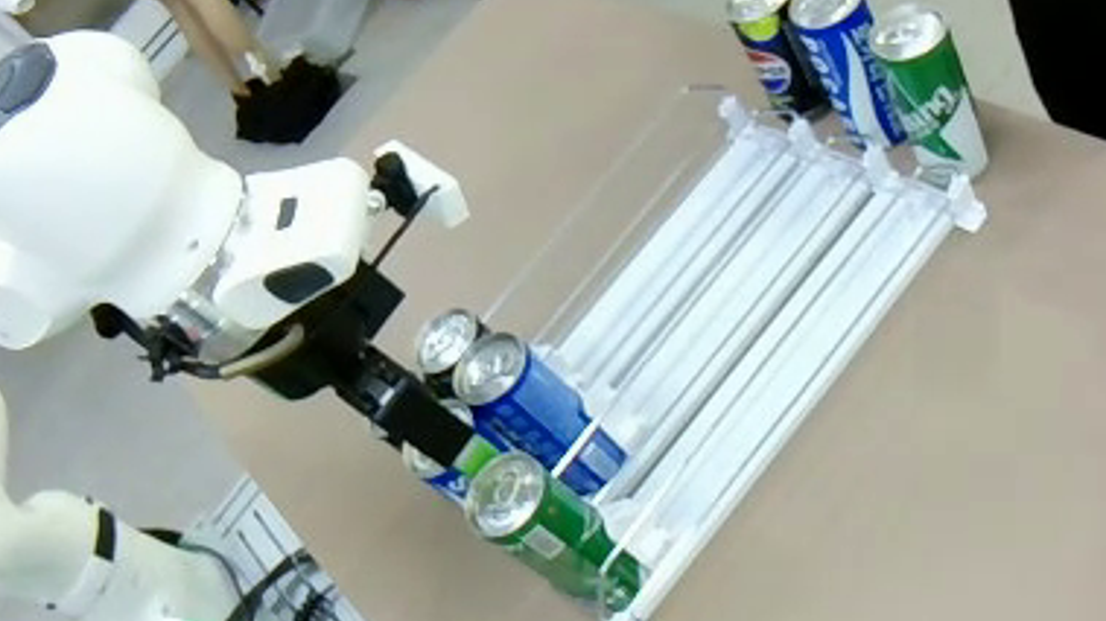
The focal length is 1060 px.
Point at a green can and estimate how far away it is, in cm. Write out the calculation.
Pixel: (523, 511)
Edge pixels: (533, 568), (579, 500)
Apparent size = √((579 - 533)² + (568 - 500)²) = 82 px
Real size ≈ 4.7 cm
Depth = focal length × real size / apparent size = 1060 × 4.7 / 82 = 60.8 cm
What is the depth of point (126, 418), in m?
2.776
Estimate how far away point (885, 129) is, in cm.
75.5
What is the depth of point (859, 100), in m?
0.729
